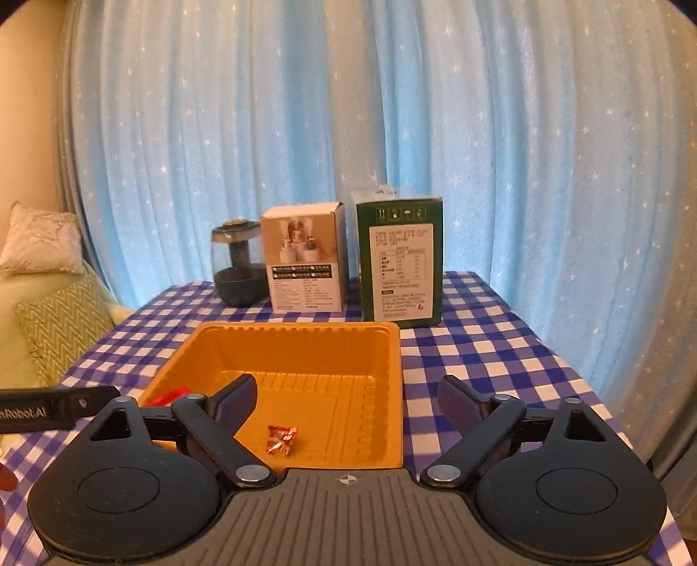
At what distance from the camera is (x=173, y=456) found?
57mm

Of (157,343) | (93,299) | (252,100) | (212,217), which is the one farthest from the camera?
(93,299)

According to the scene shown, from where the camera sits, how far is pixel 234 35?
0.663m

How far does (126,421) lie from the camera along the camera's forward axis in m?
0.070

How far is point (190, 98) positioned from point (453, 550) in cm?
112.3

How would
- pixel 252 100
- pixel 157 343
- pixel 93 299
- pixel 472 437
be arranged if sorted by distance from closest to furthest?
pixel 472 437, pixel 157 343, pixel 252 100, pixel 93 299

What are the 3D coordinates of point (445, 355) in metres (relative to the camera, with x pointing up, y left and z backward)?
(-0.076, -0.138, -0.440)

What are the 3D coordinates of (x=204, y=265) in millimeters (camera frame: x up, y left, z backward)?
(127, 499, -1052)

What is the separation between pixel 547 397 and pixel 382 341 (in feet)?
0.740

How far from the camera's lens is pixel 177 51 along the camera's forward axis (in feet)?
2.351

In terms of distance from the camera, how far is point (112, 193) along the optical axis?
40.44 inches

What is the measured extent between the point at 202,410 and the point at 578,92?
88.6cm

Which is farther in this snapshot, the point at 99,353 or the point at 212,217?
the point at 212,217

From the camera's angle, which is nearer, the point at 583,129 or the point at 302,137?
the point at 583,129

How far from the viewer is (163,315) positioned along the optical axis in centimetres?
62.6

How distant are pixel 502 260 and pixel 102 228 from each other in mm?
1561

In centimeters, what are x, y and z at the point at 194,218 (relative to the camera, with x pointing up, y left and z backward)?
(27.7, 51.0, -97.6)

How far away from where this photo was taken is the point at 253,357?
1.398 feet

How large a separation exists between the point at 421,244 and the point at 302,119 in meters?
0.575

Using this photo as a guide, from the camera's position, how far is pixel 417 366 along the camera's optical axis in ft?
1.387

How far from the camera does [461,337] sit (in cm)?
47.7

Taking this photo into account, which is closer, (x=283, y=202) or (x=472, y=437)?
(x=472, y=437)

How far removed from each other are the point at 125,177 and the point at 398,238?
3.838 ft
